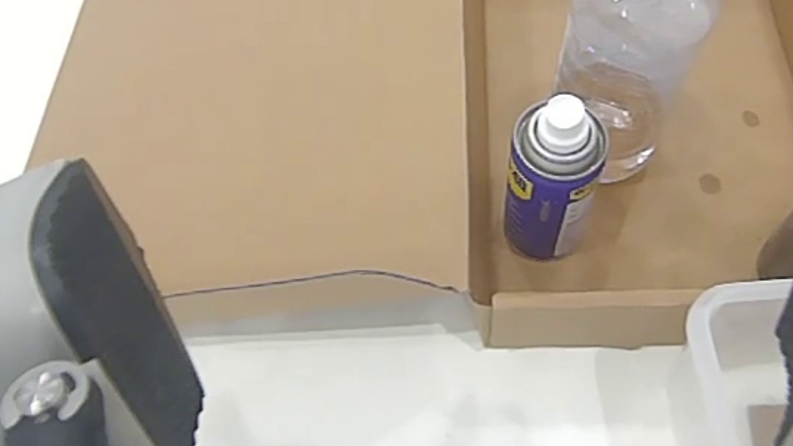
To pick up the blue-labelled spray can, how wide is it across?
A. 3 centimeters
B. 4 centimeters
B.

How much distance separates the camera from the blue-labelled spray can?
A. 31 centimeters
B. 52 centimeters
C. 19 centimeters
A.

